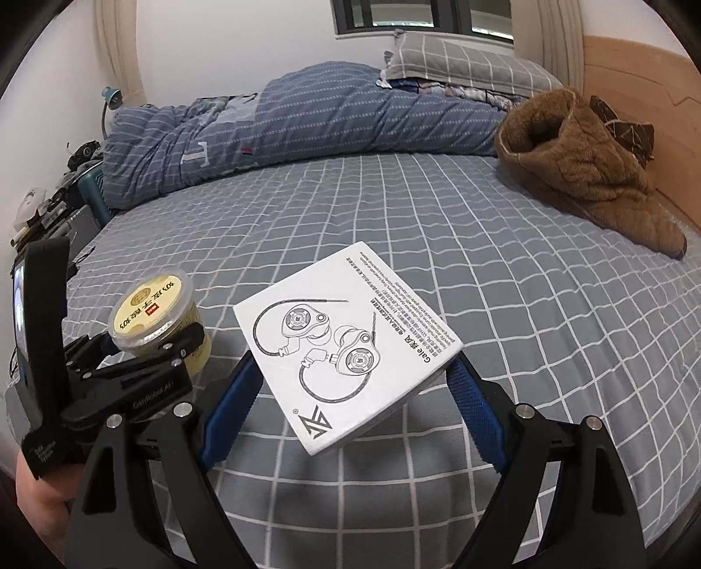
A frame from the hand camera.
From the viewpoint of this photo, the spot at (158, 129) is 66.7 cm away.
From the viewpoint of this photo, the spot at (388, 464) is 16.0 cm away.
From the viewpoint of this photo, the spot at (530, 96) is 56.5 cm away.
